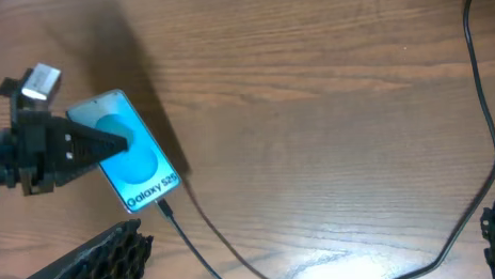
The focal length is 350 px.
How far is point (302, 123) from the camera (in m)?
0.417
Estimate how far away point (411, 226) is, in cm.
36.9
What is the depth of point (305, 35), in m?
0.427
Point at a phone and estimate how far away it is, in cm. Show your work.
Location: (141, 174)
Edges: (92, 98), (156, 199)
Size in the image = √((156 - 92)² + (199 - 98)²) = 120 px
Actual size ≈ 14.4 cm
Depth = focal length × actual size / size in the image = 350 × 14.4 / 120 = 42.0 cm
